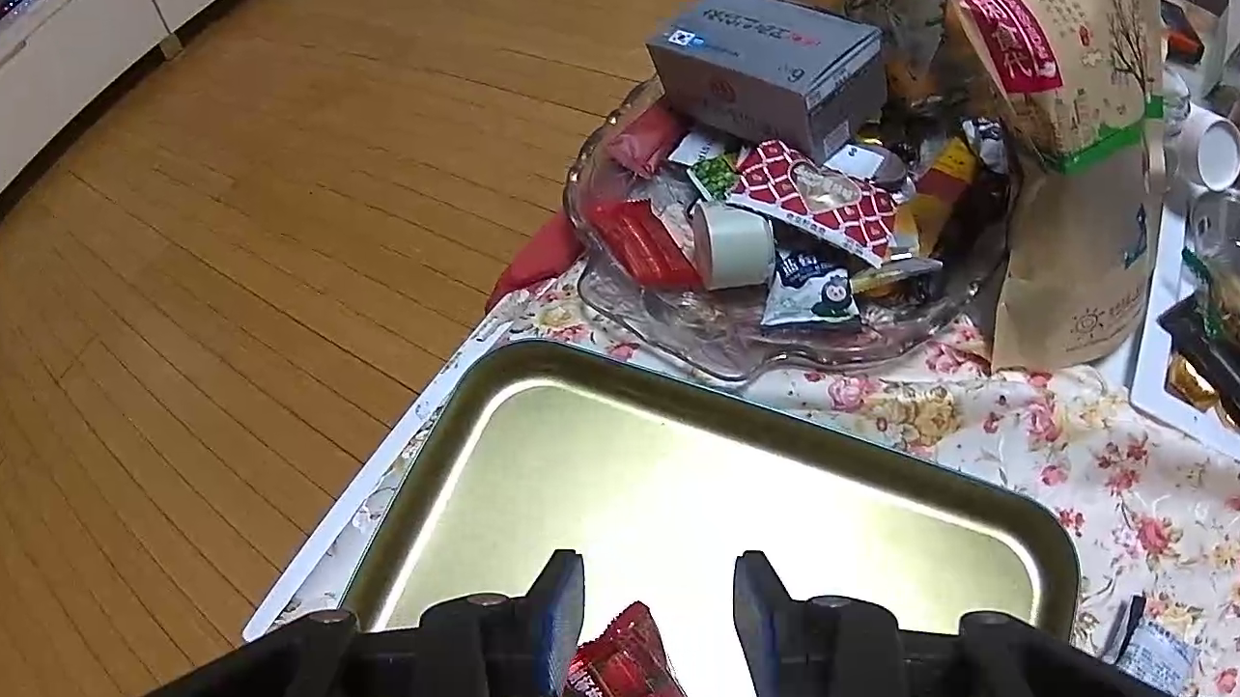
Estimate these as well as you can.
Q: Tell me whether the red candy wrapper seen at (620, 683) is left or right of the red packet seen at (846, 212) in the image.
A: left
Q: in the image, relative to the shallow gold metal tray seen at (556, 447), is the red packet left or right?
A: right
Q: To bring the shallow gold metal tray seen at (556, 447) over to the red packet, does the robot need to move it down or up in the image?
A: up
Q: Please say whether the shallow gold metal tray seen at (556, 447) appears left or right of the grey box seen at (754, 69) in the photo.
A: left
